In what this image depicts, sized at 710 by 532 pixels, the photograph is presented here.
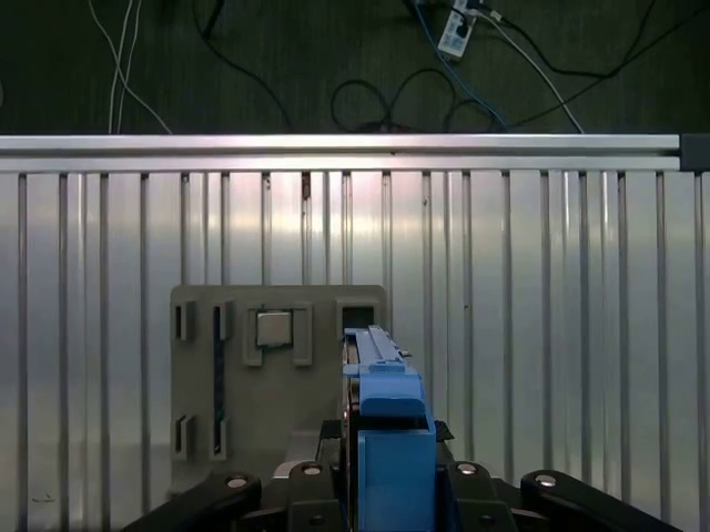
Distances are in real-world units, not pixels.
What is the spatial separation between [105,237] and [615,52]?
59.01 inches

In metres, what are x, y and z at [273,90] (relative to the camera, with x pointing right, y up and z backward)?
(-0.231, 0.530, -1.284)

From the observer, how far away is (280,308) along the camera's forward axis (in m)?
0.42

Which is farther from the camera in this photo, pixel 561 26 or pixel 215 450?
pixel 561 26

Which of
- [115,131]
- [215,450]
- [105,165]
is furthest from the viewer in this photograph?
[115,131]

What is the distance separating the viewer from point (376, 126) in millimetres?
1291

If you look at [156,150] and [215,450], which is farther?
[156,150]

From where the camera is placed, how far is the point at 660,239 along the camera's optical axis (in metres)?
0.45

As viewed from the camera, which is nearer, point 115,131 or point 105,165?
point 105,165

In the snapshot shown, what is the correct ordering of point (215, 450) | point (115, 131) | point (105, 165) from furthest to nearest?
point (115, 131)
point (105, 165)
point (215, 450)

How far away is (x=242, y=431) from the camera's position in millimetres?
425

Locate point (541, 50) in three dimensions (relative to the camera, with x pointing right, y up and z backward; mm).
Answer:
(568, 663, -1308)

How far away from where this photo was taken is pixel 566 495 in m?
0.10

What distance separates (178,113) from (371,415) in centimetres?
136.4

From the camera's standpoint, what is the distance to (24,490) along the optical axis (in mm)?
428

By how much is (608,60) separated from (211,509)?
1615mm

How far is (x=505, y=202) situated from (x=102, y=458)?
476 mm

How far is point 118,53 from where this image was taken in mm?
1280

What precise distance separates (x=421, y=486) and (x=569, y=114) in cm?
144.8

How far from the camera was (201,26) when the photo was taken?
4.207 ft

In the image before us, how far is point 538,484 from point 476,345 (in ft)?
1.12

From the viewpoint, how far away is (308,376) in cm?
42.6

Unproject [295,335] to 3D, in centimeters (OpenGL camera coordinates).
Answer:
(-5.4, -6.1, -42.0)
